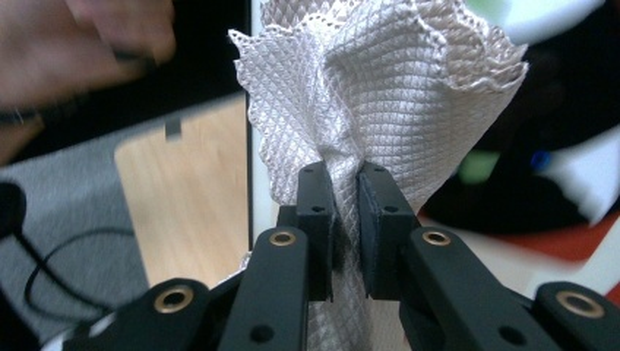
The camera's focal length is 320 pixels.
closer: the spot at x=344, y=243 or the spot at x=423, y=299 = the spot at x=423, y=299
more remote of the spot at x=402, y=148 and the spot at x=149, y=190 = the spot at x=149, y=190
less depth (the spot at x=66, y=165 vs the bunched-up white cloth at x=380, y=95) = the bunched-up white cloth at x=380, y=95
the spot at x=27, y=227 distance from lens = 112 cm
distance from camera to the spot at x=306, y=63 = 10 cm
real distance the spot at x=306, y=63 to the bunched-up white cloth at x=380, y=95 = 3 cm
